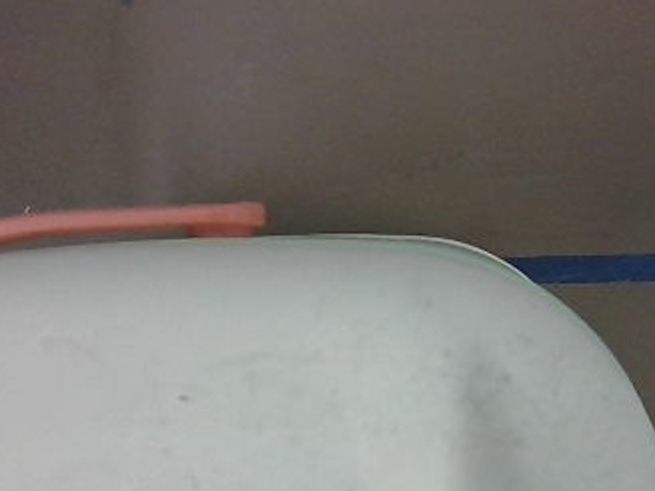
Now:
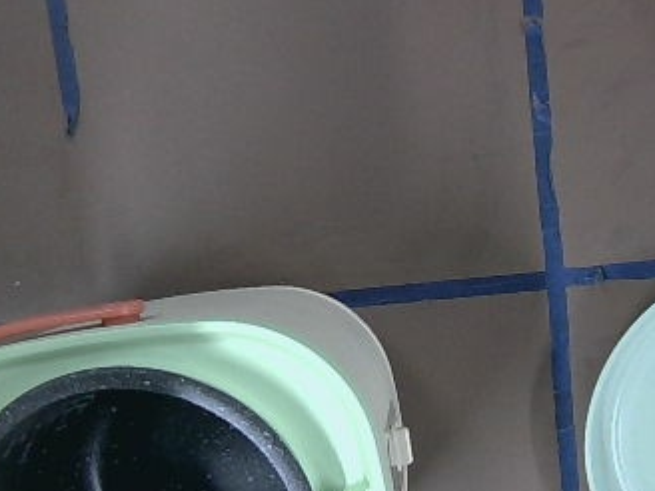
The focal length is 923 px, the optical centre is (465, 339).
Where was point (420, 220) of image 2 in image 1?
[631, 161]
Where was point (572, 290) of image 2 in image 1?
out of view
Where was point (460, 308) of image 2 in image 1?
out of view
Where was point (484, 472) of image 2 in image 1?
out of view
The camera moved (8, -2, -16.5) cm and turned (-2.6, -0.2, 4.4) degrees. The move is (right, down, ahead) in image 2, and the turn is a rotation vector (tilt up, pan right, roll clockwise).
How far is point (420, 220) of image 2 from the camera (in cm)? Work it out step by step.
Match in image 1: (631, 161)
Lens distortion: small
With the camera's turn undone = (631, 161) rotated by (2.6, 0.2, -4.4) degrees = (620, 105)
Parallax in x = 620 − 420 = 200 px
Pixels from centre = 620 − 465 = 155 px
Depth = (focal length × move right − pixels from centre × move ahead) ÷ parallax = (923 × 8 − 155 × (-16.5)) ÷ 200 = (7384 − (-2557.5)) ÷ 200 = 9941.5 ÷ 200 = 49.7 cm
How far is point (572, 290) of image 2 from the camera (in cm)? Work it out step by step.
Match in image 1: out of view, so can't triangulate
Depth by eye ≈ 50.1 cm
